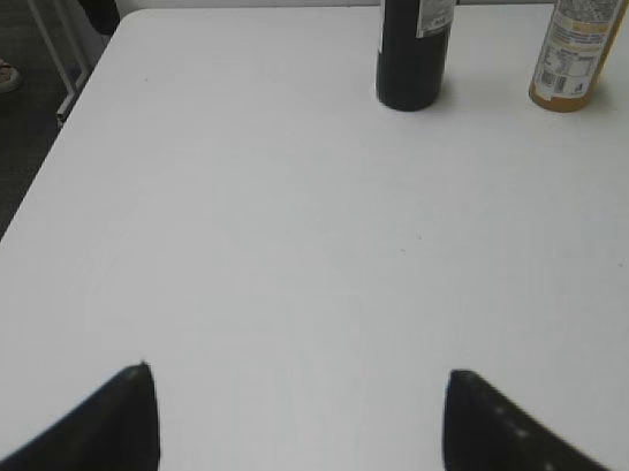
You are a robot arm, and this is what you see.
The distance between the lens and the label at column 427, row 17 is 0.45 meters.
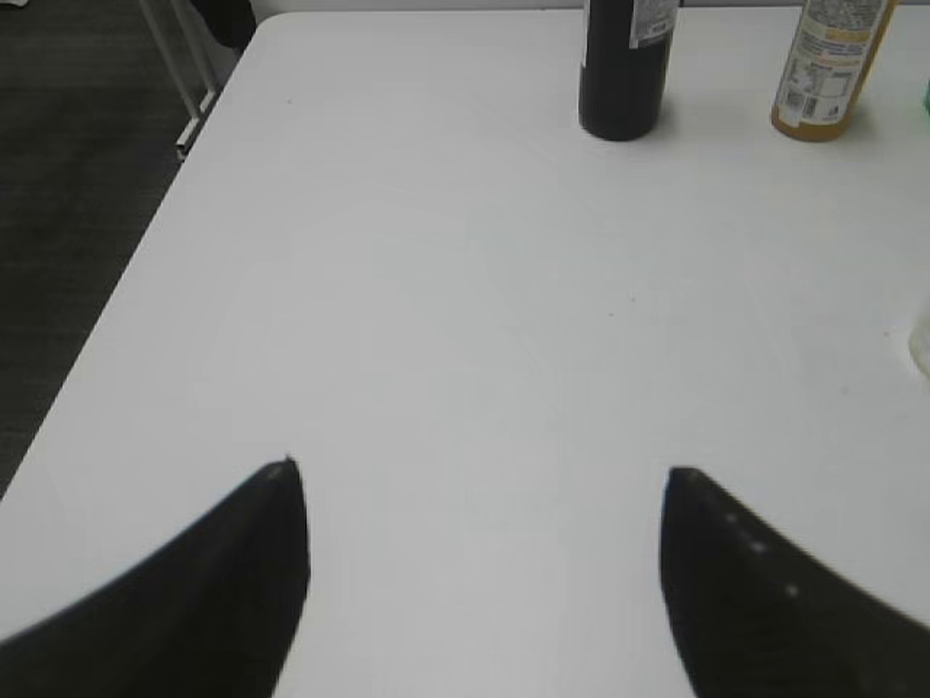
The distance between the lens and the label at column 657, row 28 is 0.46 meters.
